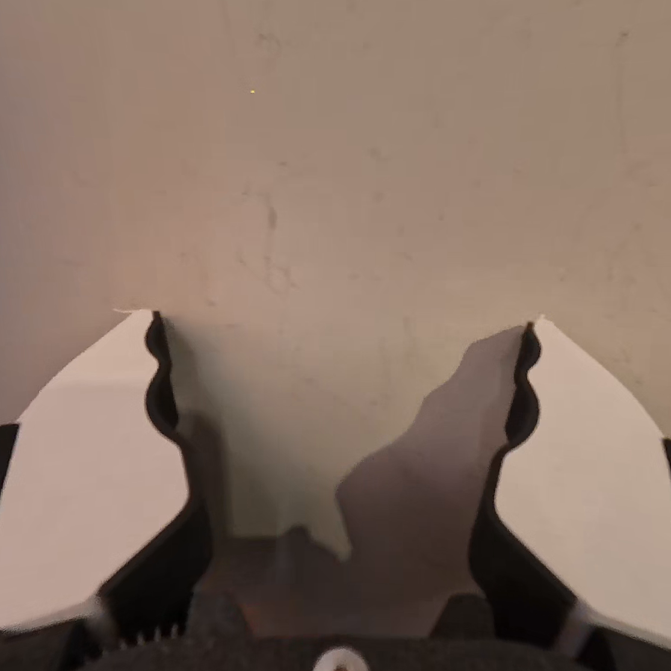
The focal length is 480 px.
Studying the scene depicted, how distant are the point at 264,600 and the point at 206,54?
164 millimetres

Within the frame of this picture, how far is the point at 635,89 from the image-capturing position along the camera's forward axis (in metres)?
0.15

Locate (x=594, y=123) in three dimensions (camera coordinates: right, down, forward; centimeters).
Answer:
(8.2, -6.6, 15.1)

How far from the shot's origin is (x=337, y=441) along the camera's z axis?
136 millimetres

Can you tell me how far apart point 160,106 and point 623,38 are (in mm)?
149

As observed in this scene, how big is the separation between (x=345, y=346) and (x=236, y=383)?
0.03 metres

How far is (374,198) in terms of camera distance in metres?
0.15

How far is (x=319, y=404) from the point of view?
5.44 inches

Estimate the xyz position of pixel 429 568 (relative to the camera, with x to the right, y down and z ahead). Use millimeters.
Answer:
(26, 64, 130)

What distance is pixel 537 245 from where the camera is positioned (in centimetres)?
14.5

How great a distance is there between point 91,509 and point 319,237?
0.10 meters

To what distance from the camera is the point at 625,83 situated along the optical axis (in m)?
0.15

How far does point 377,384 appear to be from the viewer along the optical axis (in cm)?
13.9

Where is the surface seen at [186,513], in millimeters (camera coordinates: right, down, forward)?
(-21, 26, 70)

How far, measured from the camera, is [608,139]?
151 mm

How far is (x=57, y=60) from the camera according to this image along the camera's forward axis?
0.514 ft
